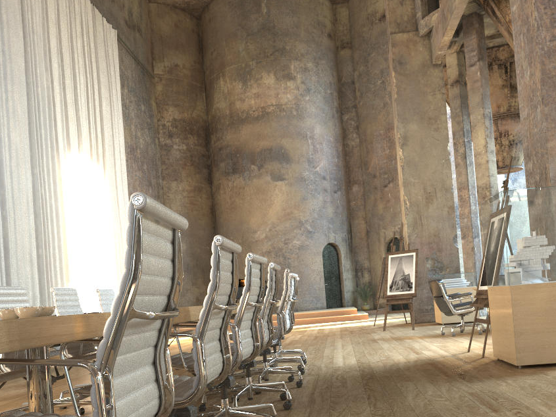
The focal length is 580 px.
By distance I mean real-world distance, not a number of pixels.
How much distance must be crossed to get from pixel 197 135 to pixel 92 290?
9834mm

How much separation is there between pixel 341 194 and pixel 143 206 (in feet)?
65.0

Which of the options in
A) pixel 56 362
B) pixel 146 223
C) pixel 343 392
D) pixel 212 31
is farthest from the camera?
pixel 212 31

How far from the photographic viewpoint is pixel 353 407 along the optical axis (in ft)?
12.2

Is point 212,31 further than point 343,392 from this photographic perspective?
Yes

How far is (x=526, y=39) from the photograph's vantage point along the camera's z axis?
643cm

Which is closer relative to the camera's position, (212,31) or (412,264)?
(412,264)

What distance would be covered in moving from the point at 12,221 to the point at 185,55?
1303 cm

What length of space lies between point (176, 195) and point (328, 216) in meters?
5.38

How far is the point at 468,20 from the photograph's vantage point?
12569 mm

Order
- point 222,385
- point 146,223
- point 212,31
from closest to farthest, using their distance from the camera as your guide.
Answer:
point 146,223
point 222,385
point 212,31

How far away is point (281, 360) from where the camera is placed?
575cm

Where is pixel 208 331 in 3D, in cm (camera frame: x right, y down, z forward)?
(-28, 50, 233)

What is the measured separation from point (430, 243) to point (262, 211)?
8.14 m

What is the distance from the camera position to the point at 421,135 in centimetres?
1312

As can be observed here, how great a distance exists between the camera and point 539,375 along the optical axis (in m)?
4.40

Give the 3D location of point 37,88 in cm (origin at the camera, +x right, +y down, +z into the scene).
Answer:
(-476, -234, 1201)

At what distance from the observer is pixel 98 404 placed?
3.80ft

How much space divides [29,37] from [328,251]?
11.6 metres

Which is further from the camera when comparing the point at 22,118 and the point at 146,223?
the point at 22,118

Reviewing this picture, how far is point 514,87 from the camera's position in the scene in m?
14.4

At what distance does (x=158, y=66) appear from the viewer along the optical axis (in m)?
21.3

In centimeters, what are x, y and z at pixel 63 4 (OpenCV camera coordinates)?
(-481, -452, 1386)
